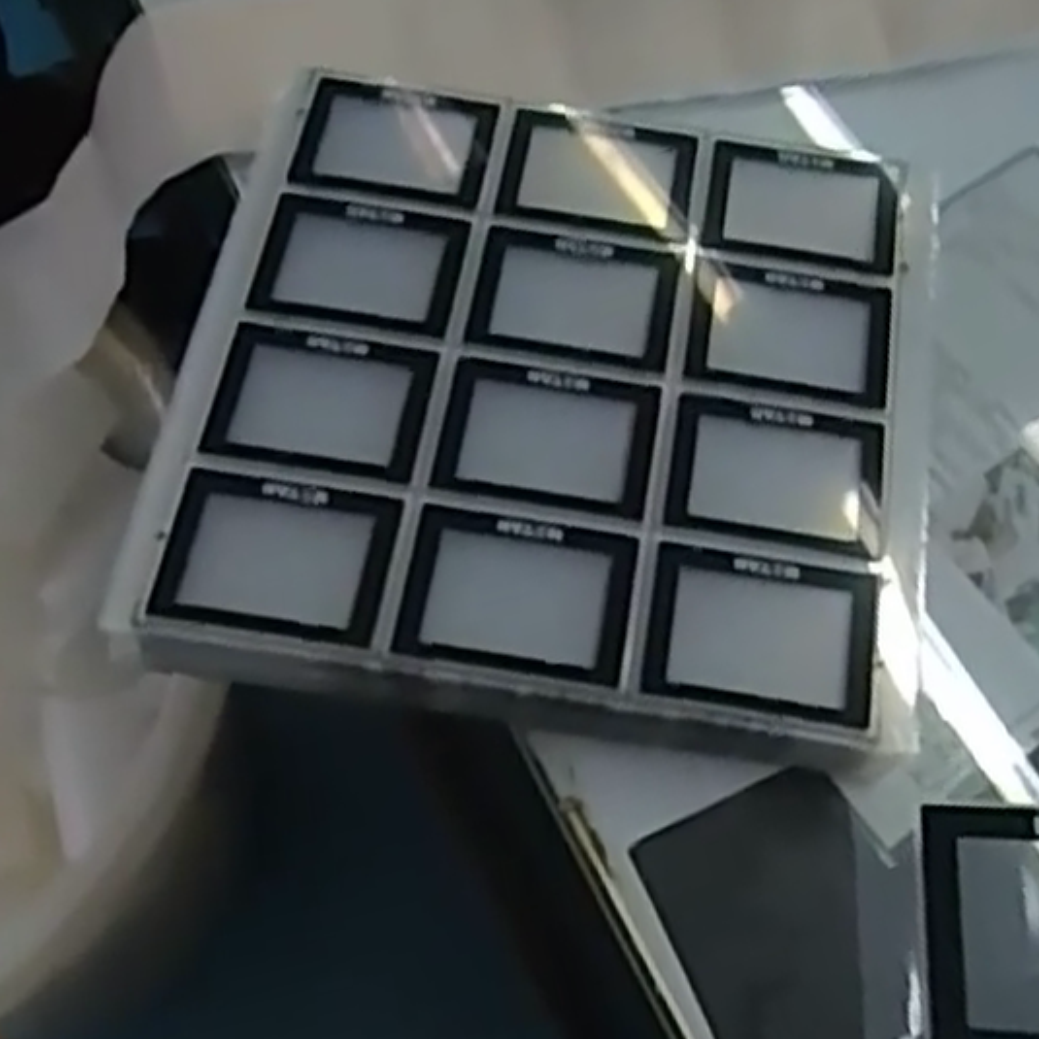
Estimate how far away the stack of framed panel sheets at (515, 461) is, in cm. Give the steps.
Opposite edges: (175, 372), (923, 482)
True size ≈ 32.7 cm
Size in the image = √((923 − 175)² + (482 − 372)²) = 756 px
Focal length ≈ 1390 px
Depth = focal length × true size / size in the image = 1390 × 32.7 / 756 = 60.1 cm
